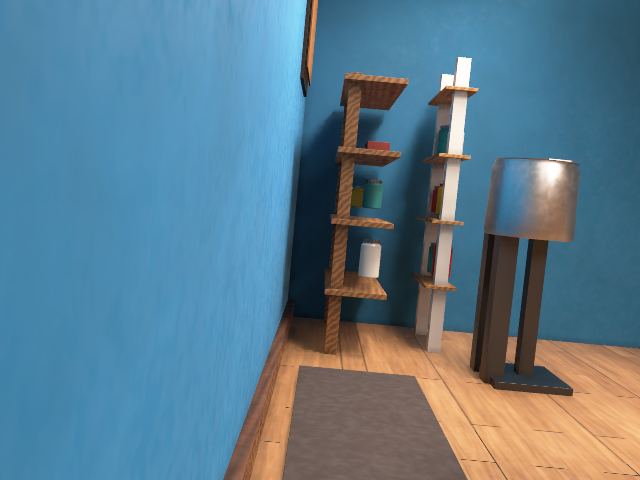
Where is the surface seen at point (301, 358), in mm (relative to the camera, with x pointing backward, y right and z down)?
(-3373, -102, 652)

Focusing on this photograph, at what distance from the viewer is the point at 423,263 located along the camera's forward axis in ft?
13.96

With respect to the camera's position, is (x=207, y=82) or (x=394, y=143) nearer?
(x=207, y=82)

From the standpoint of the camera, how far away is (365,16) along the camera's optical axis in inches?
171.99

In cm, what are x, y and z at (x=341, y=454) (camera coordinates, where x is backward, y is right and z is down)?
(-210.4, 7.4, 73.6)

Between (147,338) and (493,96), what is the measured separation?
4.10m

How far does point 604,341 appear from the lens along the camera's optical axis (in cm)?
451.4

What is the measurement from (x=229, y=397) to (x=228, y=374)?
0.319 feet

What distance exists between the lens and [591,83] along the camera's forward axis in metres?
4.39

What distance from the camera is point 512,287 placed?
3.17m

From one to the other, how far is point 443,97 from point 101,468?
365.0cm

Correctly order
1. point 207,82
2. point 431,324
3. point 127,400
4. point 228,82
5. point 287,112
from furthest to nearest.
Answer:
point 431,324 → point 287,112 → point 228,82 → point 207,82 → point 127,400

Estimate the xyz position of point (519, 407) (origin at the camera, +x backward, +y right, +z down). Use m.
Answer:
(-2.861, 0.931, 0.782)

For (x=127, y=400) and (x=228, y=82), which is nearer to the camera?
(x=127, y=400)

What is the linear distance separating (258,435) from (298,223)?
250.9 centimetres

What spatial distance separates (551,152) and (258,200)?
10.501ft

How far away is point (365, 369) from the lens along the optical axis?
128.73 inches

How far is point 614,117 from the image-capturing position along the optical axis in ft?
14.45

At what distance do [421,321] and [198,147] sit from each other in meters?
3.53

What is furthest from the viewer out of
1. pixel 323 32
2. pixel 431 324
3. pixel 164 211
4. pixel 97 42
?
pixel 323 32

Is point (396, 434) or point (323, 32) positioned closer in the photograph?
point (396, 434)

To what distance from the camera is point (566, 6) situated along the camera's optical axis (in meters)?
4.36

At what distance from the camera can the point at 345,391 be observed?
280.3 cm
